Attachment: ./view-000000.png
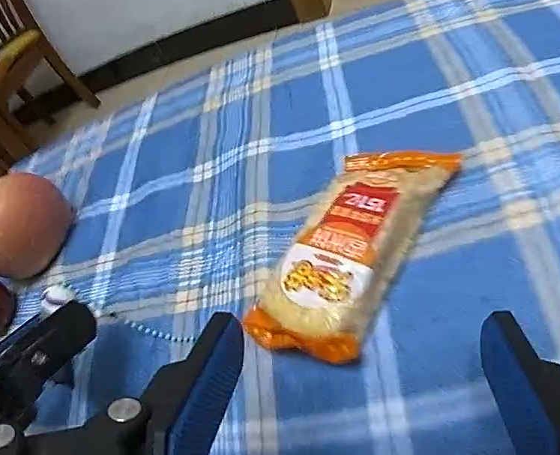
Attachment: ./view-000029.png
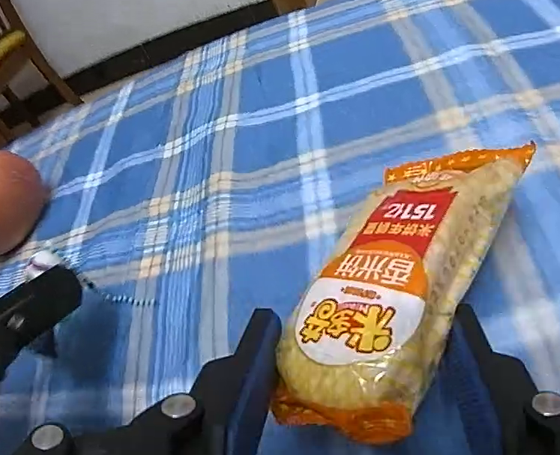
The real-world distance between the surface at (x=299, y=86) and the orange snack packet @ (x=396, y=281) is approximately 6.9 inches.
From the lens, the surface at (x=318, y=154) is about 8.4 inches away.
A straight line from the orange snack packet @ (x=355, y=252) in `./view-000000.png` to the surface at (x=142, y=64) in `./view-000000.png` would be 73.8 inches long.
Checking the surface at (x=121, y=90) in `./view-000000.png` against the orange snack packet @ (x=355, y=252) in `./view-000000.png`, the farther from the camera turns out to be the surface at (x=121, y=90) in `./view-000000.png`.
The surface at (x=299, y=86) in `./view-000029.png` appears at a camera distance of 10.1 inches.
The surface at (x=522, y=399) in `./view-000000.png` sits 3.2 inches from the camera.
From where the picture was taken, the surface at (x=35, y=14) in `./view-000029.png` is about 62.3 inches away.
